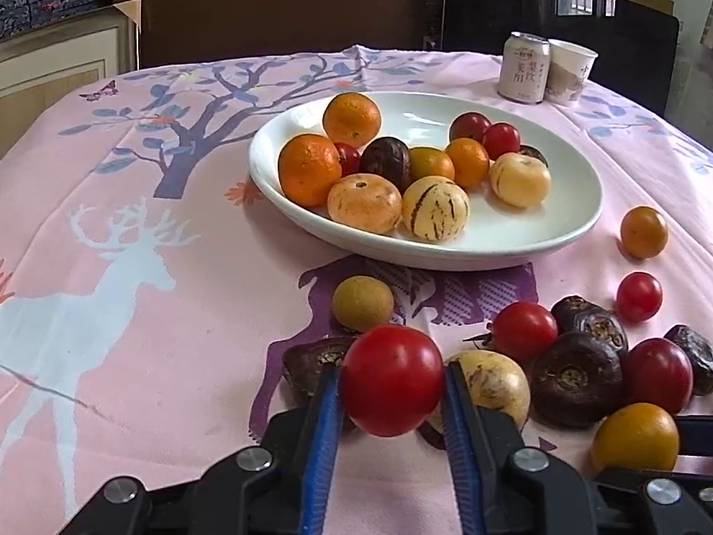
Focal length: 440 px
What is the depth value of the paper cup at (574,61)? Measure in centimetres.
Around 51.0 centimetres.

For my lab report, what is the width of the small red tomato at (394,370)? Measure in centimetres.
Around 2.7 centimetres.

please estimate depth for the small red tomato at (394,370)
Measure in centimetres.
Around 11.0 centimetres.

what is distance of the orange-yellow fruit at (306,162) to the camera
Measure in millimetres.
Around 254 millimetres.

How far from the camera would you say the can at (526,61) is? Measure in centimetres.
Around 50.9 centimetres.

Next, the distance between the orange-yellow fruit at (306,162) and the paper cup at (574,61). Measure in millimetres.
Around 446 millimetres.

